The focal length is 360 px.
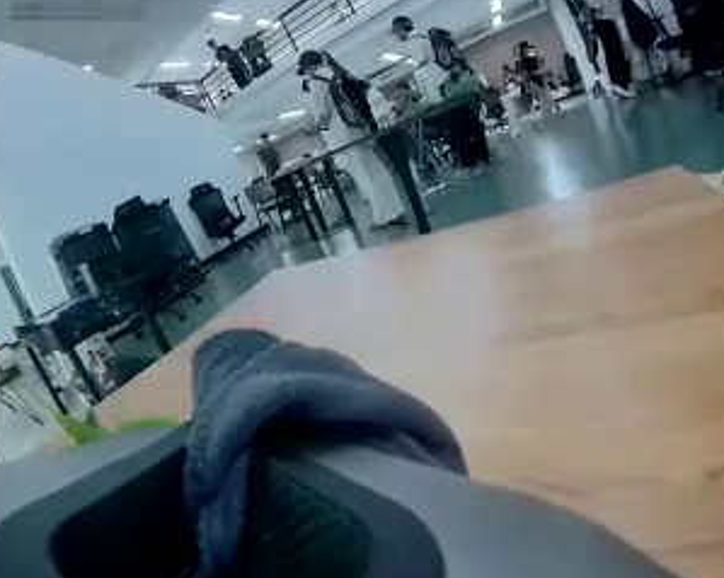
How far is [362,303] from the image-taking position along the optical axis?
26.61 inches

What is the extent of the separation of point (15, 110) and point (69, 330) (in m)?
2.871

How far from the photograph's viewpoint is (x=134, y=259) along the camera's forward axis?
8.981 ft

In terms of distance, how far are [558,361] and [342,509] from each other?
0.360 metres

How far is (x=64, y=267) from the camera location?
2.502 metres

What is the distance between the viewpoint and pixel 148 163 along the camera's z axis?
386.5cm

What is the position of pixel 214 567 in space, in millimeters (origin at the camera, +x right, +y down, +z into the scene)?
(-31, 70, 76)

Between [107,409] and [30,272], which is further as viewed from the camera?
[30,272]

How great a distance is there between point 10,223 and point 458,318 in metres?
3.469

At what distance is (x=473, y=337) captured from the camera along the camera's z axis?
0.469 m

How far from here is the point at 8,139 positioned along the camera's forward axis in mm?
2113

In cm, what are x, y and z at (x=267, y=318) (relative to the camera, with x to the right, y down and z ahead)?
(-19.8, 6.5, 77.4)

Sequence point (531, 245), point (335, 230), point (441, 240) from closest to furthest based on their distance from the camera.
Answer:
point (531, 245) → point (441, 240) → point (335, 230)

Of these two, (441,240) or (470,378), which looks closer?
(470,378)

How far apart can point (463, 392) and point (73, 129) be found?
4333 millimetres

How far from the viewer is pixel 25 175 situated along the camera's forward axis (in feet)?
7.467

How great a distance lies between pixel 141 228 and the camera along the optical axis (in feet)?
9.752

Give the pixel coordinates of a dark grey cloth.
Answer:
(274, 409)
